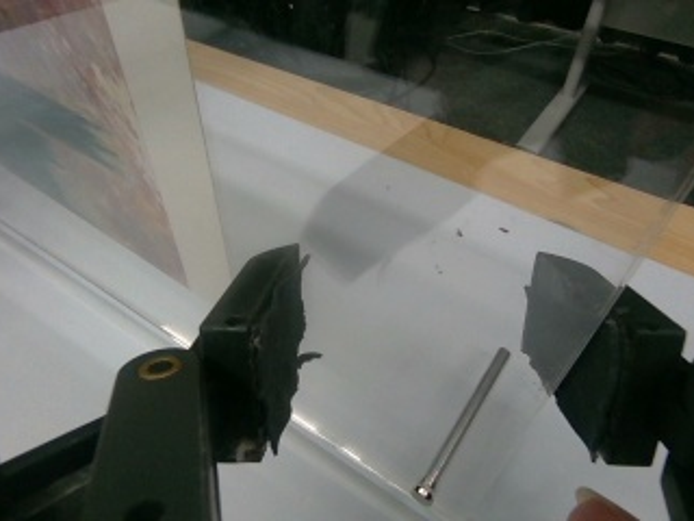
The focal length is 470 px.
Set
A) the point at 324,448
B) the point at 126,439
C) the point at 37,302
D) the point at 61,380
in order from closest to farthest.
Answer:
the point at 126,439
the point at 324,448
the point at 61,380
the point at 37,302

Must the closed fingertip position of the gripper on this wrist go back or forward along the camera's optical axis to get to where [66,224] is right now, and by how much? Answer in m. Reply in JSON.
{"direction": "forward", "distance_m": 0.167}

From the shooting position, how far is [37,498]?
5.8cm

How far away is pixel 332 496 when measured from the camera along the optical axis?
177mm

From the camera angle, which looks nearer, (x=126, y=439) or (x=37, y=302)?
(x=126, y=439)

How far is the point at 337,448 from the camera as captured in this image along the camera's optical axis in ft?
0.614

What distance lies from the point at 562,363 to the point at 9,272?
278 mm

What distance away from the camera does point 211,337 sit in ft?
0.233

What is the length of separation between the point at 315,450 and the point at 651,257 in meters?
0.230

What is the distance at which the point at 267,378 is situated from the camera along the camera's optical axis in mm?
75

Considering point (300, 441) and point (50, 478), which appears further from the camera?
point (300, 441)

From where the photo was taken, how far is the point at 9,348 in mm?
224

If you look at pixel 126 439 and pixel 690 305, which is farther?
pixel 690 305

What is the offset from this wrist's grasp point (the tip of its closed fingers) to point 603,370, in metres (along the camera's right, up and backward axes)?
(0.025, -0.010, 0.042)

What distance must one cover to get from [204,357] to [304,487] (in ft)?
0.424

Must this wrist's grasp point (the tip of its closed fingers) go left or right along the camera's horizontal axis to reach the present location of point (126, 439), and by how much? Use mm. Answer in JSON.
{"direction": "left", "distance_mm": 40}

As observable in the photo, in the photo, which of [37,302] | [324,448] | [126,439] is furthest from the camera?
[37,302]

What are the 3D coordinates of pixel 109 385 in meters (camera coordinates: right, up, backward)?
(-0.103, -0.054, -0.210)

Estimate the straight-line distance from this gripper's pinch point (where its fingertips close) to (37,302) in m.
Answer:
0.213

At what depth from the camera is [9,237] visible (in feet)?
0.896

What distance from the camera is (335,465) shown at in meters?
0.185

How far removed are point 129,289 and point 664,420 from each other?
0.782 feet

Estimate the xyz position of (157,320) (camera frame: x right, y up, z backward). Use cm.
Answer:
(-9.2, -2.9, -23.3)

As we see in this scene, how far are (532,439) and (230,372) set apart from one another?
15.9 centimetres

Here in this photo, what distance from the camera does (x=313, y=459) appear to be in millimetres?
187

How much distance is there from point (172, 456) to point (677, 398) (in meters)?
0.067

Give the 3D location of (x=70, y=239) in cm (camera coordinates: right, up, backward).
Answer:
(-15.5, 1.2, -27.1)
